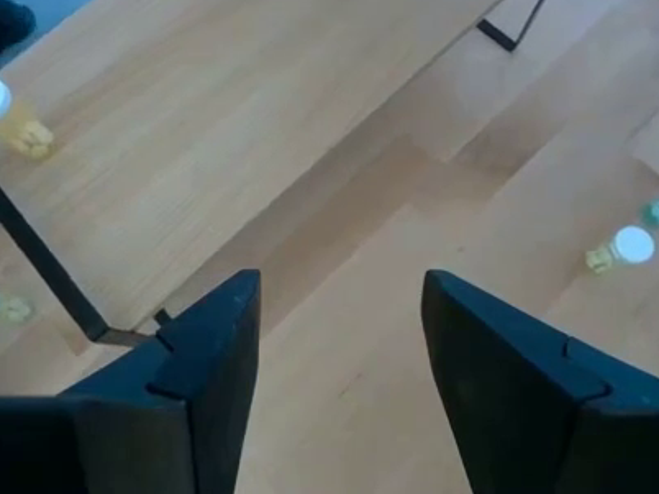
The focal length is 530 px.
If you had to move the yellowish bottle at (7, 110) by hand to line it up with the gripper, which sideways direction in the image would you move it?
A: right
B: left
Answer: A
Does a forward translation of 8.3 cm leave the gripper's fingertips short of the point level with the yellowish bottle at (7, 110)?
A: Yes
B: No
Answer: A
